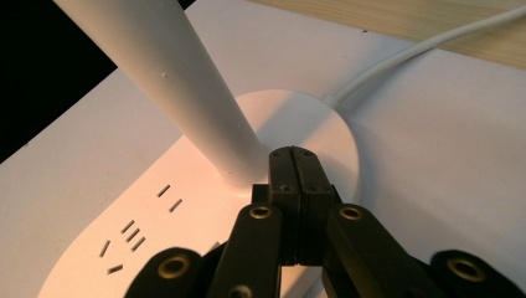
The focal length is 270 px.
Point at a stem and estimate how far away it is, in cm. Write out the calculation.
Pixel: (173, 75)
Edge pixels: (151, 98), (204, 47)
Size in pixels = sqrt((204 - 151)^2 + (98 - 47)^2) = 74 px
Real size: about 2.1 cm
Distance from the camera = focal length * real size / size in pixels = 270 * 2.1 / 74 = 7.7 cm
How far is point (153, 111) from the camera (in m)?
0.229
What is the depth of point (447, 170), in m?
0.130
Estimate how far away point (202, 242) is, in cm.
11.8
